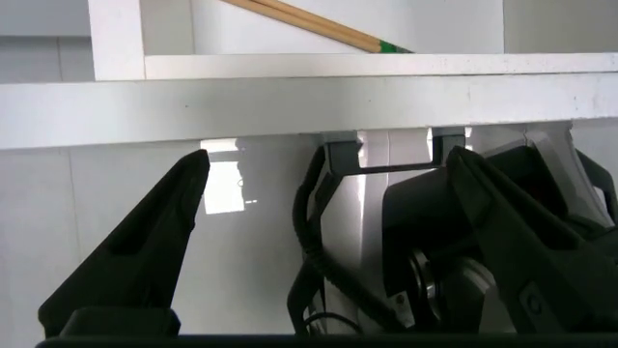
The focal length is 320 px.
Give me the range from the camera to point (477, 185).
0.107 m

